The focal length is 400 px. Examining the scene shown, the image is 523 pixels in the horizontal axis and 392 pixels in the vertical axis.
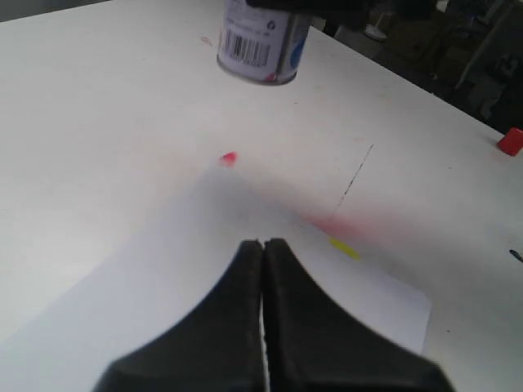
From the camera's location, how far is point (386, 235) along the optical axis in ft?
1.371

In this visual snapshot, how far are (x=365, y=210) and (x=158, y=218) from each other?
0.738ft

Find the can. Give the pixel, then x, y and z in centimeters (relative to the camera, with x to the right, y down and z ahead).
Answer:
(262,41), at (0.1, -8.1, 24.2)

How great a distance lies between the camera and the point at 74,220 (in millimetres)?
307

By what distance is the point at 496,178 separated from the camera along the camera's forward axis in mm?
602

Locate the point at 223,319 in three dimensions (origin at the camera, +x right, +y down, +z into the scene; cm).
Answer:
(-0.7, 2.6, 7.3)

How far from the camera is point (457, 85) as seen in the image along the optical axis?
3.294 metres

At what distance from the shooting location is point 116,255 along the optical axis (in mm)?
291

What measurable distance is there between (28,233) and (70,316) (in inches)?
2.94

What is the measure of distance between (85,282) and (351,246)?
0.235 m

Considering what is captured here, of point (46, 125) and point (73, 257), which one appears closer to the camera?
point (73, 257)

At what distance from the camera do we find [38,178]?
1.060 feet

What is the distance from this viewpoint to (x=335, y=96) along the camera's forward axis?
622 millimetres

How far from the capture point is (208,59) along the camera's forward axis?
1.866 ft

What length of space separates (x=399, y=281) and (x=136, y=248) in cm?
23.3

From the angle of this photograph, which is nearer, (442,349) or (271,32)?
(271,32)

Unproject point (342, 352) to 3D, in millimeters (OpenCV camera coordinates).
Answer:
(12, 26, 61)

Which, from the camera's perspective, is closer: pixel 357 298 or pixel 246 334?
pixel 246 334
